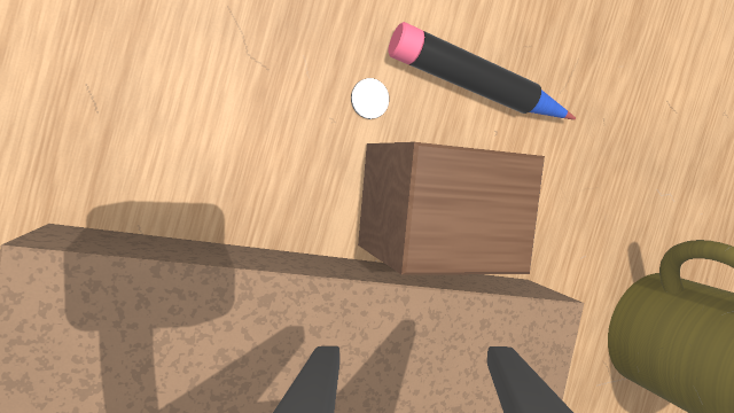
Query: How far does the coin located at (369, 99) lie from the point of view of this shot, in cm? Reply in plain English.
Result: The coin located at (369, 99) has a depth from the camera of 20.3 cm.
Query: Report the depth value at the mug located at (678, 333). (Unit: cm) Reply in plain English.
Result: From the viewpoint of this photo, the mug located at (678, 333) is 23.7 cm away.
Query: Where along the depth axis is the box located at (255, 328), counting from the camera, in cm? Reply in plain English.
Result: As far as I can tell, the box located at (255, 328) is 15.8 cm from the camera.
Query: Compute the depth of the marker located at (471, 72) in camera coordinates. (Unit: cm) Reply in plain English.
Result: The camera is separated from the marker located at (471, 72) by 20.4 cm.
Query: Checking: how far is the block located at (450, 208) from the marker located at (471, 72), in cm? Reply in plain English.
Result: The distance separating the block located at (450, 208) and the marker located at (471, 72) is roughly 7.7 cm.
